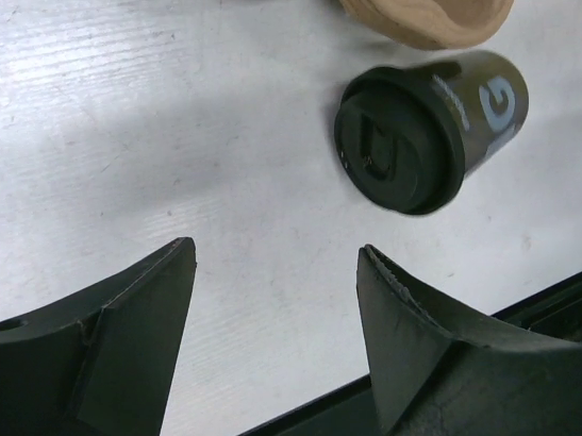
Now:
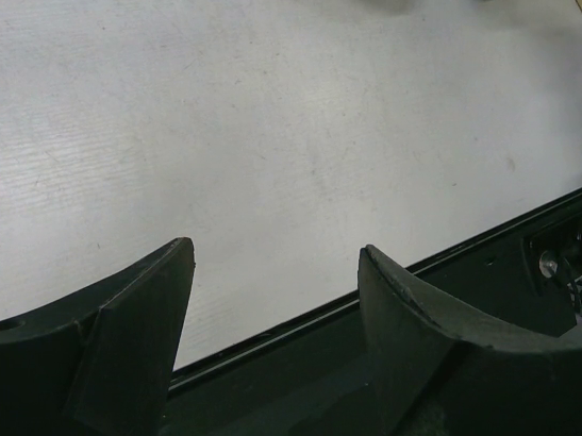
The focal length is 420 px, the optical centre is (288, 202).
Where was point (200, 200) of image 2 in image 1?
hidden
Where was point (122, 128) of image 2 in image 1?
[16, 257]
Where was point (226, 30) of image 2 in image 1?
[162, 110]
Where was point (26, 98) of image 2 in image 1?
out of view
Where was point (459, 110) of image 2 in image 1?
[475, 185]
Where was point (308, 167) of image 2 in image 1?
[265, 278]
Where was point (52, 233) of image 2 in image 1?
out of view
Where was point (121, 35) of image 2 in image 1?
[7, 133]
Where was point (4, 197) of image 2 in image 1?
out of view
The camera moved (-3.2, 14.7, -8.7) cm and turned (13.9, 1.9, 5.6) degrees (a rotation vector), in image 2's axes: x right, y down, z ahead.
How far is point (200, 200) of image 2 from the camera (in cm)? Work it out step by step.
In image 1: hidden, so can't triangulate
Depth by eye ≈ 30.8 cm
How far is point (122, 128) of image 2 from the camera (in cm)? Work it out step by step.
In image 1: (16, 257)
Lens distortion: small
With the camera's turn undone = (16, 257) rotated by (-13.9, -1.9, -5.6) degrees = (-13, 399)
Parallax in y = 399 - 128 = 271 px
Pixels from centre = 399 - 202 = 197 px
Depth = (focal length · move down - pixels from centre · move ahead) / parallax = (420 · 14.7 - 197 · (-8.7)) / 271 = (6174 - (-1713.9)) / 271 = 7887.9 / 271 = 29.1 cm
